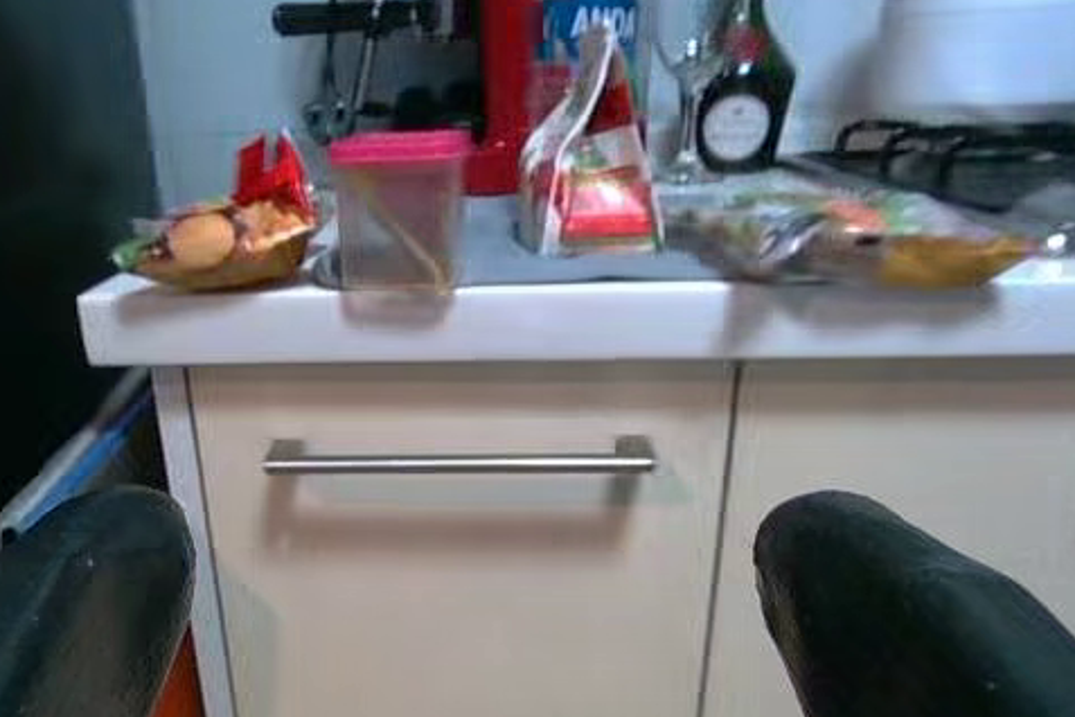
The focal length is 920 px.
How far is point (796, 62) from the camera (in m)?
0.874
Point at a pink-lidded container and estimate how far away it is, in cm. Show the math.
Pixel: (395, 179)
Edges: (339, 210), (463, 210)
Size in the image = 463 - 339 = 124 px
True size ~ 6.1 cm
Depth = focal length * true size / size in the image = 920 * 6.1 / 124 = 45.3 cm
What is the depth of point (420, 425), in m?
0.516
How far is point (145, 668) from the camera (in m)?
0.089
